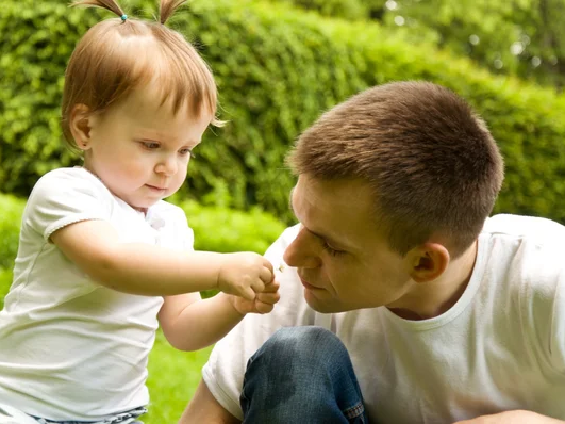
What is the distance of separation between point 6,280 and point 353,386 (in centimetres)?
369

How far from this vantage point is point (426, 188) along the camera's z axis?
7.83 ft

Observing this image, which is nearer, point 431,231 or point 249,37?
point 431,231

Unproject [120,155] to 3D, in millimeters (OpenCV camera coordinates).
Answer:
(-464, -163, 2427)

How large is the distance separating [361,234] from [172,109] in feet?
2.13

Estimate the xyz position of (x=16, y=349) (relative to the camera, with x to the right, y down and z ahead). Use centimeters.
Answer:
(-75, 39, 240)

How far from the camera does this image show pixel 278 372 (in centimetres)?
248

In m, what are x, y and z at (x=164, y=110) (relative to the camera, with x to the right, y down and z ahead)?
(-0.34, -0.29, 2.42)

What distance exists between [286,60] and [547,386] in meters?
6.04

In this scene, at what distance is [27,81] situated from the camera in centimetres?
691

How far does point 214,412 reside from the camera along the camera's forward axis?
2686mm

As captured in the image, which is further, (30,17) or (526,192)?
(526,192)

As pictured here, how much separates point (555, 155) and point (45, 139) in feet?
23.9

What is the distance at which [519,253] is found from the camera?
8.04 ft

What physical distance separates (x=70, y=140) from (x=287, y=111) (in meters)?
5.64

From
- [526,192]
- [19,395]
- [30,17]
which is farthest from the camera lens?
[526,192]

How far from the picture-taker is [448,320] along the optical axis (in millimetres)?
2472

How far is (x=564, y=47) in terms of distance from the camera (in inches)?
891

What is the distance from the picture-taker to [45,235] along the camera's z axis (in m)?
2.34

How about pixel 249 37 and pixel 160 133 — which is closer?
pixel 160 133

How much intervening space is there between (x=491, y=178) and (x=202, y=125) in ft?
2.85

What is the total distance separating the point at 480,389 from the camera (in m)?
2.47

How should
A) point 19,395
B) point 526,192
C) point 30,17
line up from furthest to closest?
point 526,192
point 30,17
point 19,395
